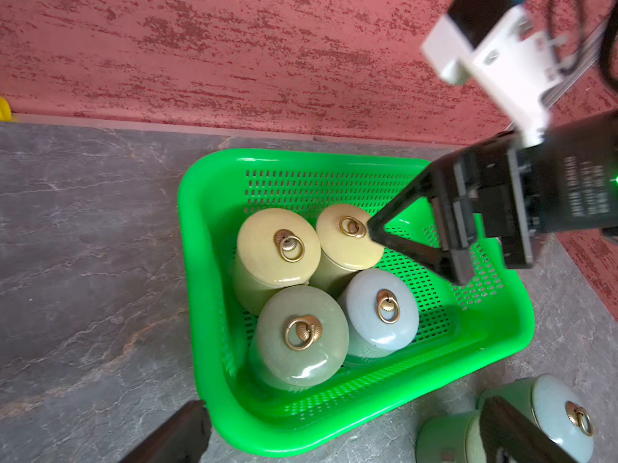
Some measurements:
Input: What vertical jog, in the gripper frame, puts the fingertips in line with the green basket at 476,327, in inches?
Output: 6.8 in down.
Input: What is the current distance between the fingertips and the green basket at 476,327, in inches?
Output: Roughly 13.5 in.
